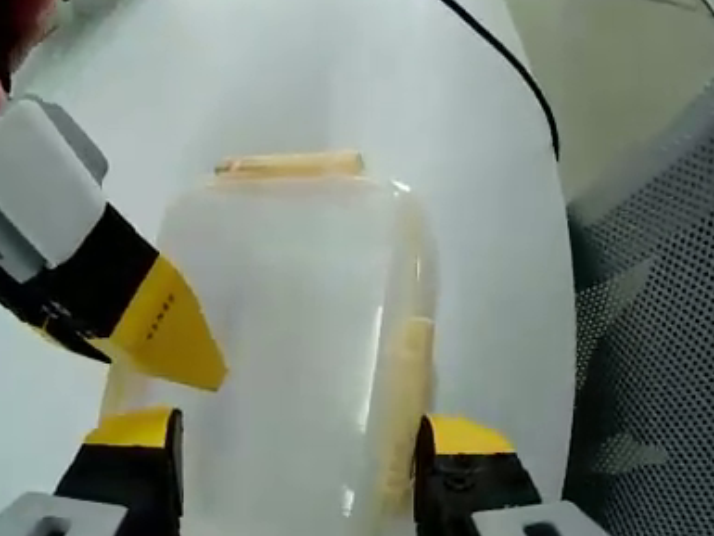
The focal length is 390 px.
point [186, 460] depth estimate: 7 inches
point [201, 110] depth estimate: 11 inches
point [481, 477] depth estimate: 3 inches
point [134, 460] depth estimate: 3 inches
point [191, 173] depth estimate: 10 inches
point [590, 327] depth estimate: 8 inches
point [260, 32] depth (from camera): 12 inches
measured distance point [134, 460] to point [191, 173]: 9 inches
